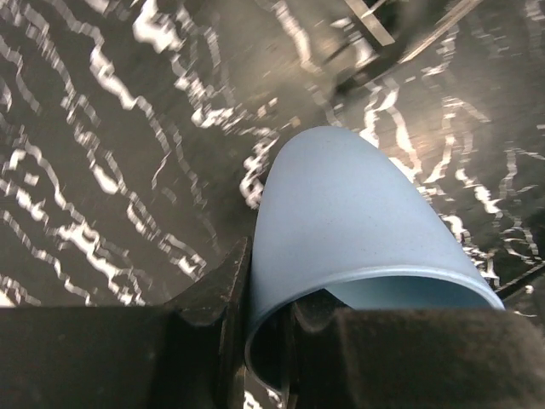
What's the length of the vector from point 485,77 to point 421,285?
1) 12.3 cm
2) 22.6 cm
2) 22.6 cm
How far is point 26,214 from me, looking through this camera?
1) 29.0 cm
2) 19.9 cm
1) 29.0 cm
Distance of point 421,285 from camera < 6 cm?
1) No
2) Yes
1) No
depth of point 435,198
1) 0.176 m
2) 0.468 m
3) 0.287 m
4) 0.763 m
3) 0.287 m
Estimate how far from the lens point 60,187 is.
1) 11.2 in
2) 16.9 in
1) 11.2 in
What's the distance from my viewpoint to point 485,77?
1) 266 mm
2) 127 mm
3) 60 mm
1) 266 mm
